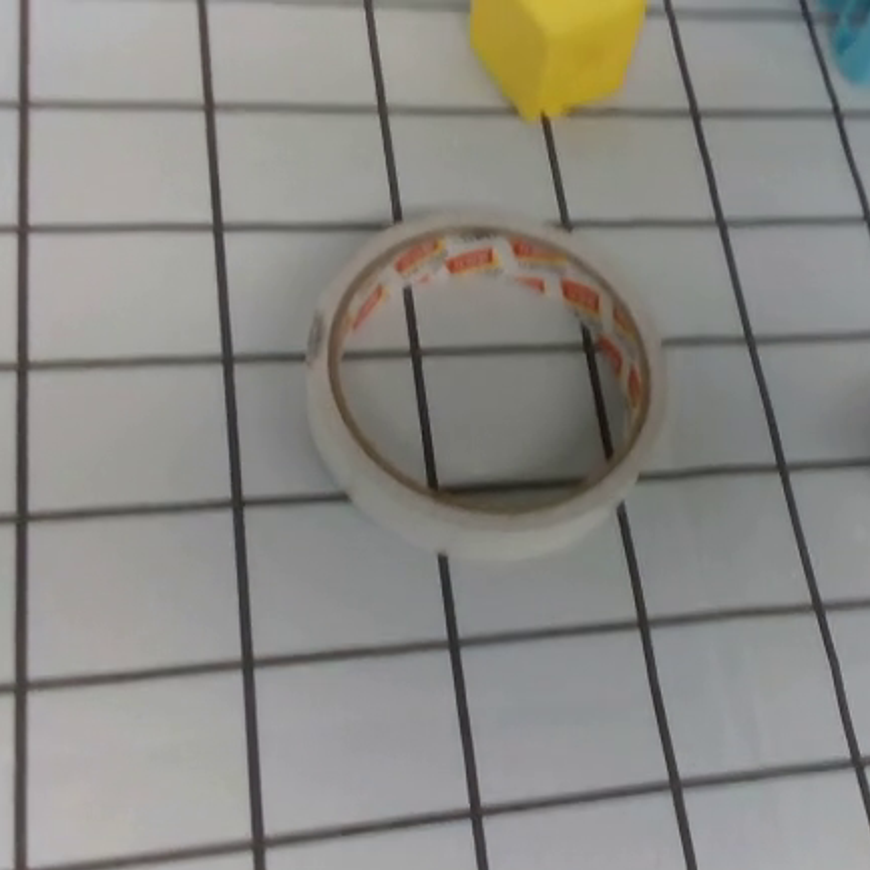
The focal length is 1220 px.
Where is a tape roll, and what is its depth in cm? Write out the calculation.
Position in the image: (449, 250)
Edge pixels: (308, 386), (666, 386)
Size in the image = 666 - 308 = 358 px
Real size ~ 9.7 cm
Depth = focal length * real size / size in the image = 1220 * 9.7 / 358 = 33.1 cm
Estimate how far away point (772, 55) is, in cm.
43.1
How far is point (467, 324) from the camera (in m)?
0.355
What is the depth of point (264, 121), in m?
0.373
